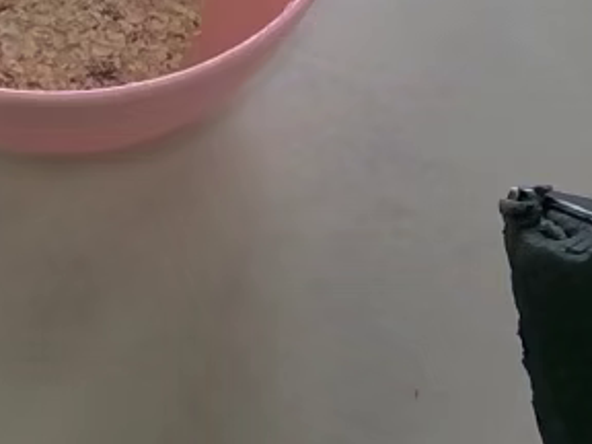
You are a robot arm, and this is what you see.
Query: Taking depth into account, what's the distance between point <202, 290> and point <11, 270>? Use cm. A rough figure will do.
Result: 5 cm
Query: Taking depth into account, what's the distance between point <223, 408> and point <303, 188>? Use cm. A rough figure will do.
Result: 6 cm
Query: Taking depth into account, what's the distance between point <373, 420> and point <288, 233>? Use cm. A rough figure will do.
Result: 5 cm
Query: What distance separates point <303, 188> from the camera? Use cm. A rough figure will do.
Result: 22 cm
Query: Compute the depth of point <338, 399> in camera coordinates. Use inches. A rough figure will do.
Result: 8 in
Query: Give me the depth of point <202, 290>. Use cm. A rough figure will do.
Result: 20 cm
